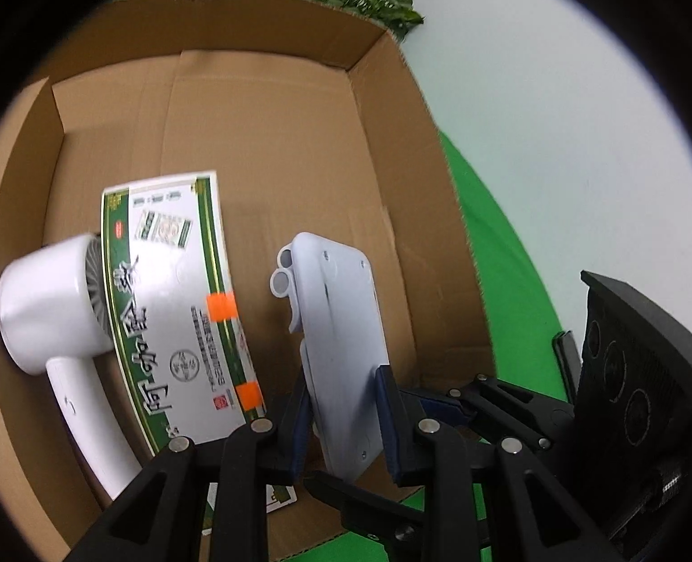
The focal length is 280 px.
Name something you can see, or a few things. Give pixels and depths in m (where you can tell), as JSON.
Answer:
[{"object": "green-and-white carton", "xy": [177, 312], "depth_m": 0.119}, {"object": "open cardboard box", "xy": [388, 123]}, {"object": "white hair dryer", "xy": [51, 303]}]

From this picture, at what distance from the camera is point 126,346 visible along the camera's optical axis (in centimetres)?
10.0

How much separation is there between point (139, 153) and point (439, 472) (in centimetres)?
23.9

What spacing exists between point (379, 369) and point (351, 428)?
3.3 cm

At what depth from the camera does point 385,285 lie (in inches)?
8.71

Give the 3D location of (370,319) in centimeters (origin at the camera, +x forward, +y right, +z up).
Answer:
(14.9, 1.4, -2.1)

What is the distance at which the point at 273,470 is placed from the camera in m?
0.067

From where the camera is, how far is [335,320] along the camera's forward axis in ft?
0.411

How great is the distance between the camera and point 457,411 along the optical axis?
133 mm

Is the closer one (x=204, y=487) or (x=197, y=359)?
(x=204, y=487)

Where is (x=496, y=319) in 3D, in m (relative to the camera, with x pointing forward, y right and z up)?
(0.332, 0.205, -0.050)

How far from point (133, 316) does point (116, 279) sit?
22mm

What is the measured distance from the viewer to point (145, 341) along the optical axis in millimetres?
107

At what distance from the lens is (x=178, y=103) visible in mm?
155

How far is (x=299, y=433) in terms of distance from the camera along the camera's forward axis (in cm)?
8.6

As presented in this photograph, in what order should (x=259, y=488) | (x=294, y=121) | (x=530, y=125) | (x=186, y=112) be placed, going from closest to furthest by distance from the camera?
(x=259, y=488) → (x=186, y=112) → (x=294, y=121) → (x=530, y=125)

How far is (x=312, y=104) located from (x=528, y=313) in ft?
1.406

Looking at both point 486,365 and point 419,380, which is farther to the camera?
point 419,380
